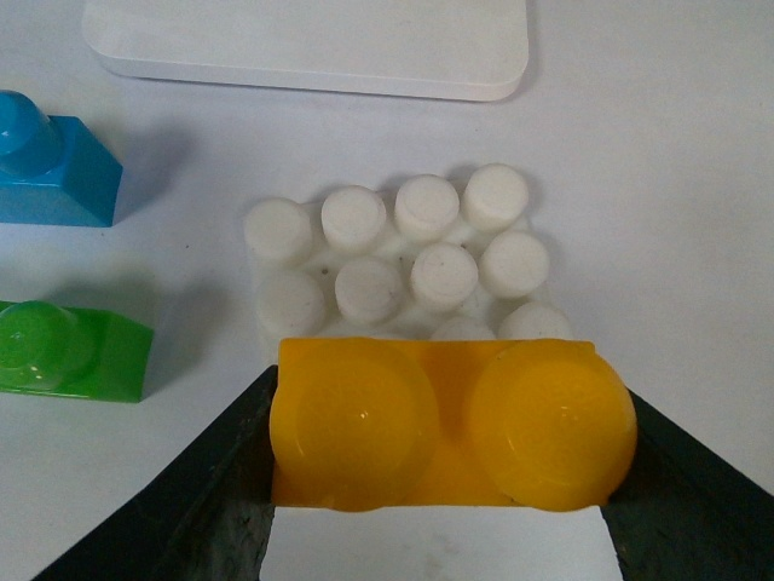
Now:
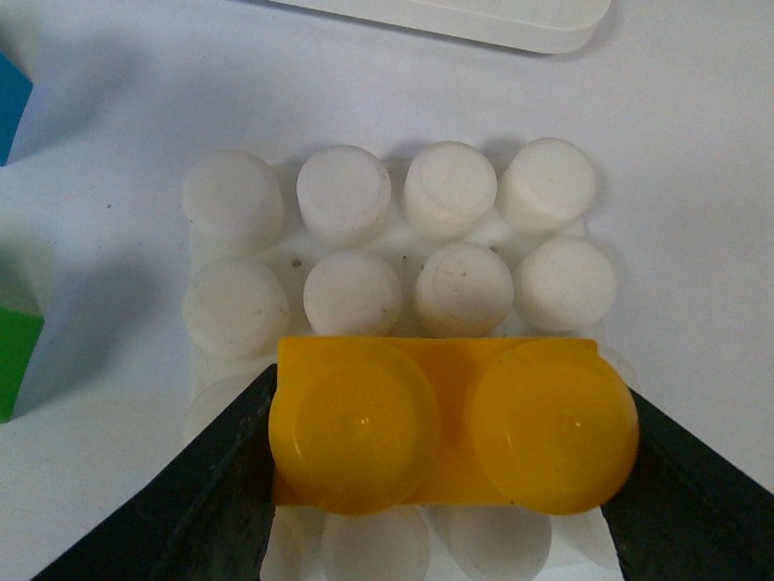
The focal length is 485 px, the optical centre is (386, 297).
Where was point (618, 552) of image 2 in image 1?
on the gripper
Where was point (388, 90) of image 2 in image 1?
[375, 140]
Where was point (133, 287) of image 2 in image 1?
[212, 300]
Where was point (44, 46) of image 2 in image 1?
[127, 139]
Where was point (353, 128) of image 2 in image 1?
[353, 171]
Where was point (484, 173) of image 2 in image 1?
[449, 194]
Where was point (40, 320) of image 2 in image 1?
[151, 330]
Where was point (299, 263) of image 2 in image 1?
[326, 271]
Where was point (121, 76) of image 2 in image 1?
[183, 154]
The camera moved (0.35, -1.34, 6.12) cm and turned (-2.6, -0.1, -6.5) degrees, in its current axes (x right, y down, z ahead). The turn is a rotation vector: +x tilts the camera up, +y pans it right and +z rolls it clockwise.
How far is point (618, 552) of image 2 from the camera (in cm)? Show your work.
Same point in image 1: it moves with the camera, so can't triangulate
Depth by eye ≈ 8.4 cm
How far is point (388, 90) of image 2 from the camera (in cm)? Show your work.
Same point in image 1: (375, 140)
Lens distortion: small
Without the rotation = (375, 140) rotated by (2.6, 0.1, 6.5) degrees = (395, 115)
Disparity in y = 115 - 90 = 25 px
Pixels from centre = 115 - 297 = -182 px
Depth = (focal length · move down - pixels from centre · move ahead) / disparity = (485 · (-1.34) - (-182) · 6.12) / 25 = (-649.9 - (-1113.84)) / 25 = 463.94 / 25 = 18.6 cm
